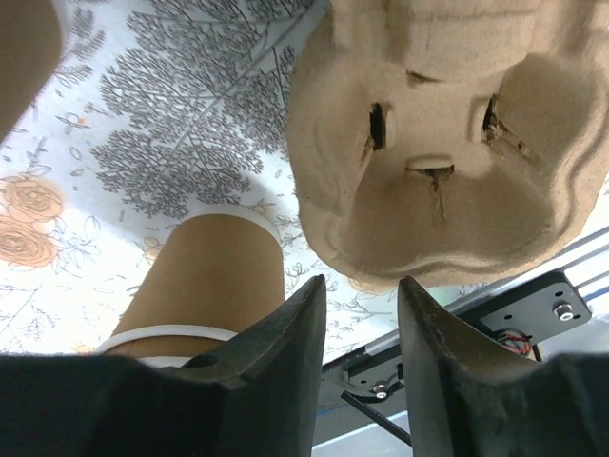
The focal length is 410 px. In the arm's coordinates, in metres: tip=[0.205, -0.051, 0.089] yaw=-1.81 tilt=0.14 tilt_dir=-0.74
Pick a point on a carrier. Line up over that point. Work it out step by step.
Carrier: at (461, 143)
Where the gripper would land: (358, 250)
Error right in the picture ~ 0.046 m
Error up in the picture ~ 0.025 m
Picture right, in the arm's axes = (cos(yaw), sin(yaw)) = (cos(-1.81), sin(-1.81)) = (-0.237, -0.972)
Picture up, in the arm's axes = (-sin(yaw), cos(yaw)) = (0.972, -0.237)
Move = error right * picture right + error up * picture up = 0.046 * (-0.237, -0.972) + 0.025 * (0.972, -0.237) = (0.013, -0.051) m
Goal = tip + move = (0.205, -0.051) + (0.013, -0.051) = (0.218, -0.102) m
Length of the move = sqrt(0.013**2 + (-0.051)**2) = 0.053 m
Already lined up (within 0.02 m)? 0.053 >= 0.02, so no
